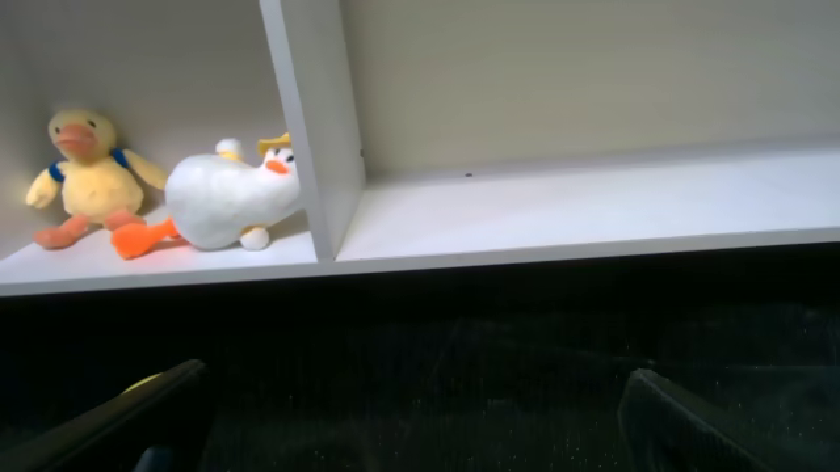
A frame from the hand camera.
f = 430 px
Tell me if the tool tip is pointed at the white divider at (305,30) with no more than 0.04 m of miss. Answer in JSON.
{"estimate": false}
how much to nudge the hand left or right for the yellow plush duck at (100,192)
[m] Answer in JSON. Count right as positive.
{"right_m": -0.300}
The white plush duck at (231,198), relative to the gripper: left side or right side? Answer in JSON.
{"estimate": "left"}
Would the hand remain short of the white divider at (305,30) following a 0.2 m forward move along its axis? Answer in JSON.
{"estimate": true}
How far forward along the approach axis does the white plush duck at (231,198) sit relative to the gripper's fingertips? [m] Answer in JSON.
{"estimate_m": 0.224}
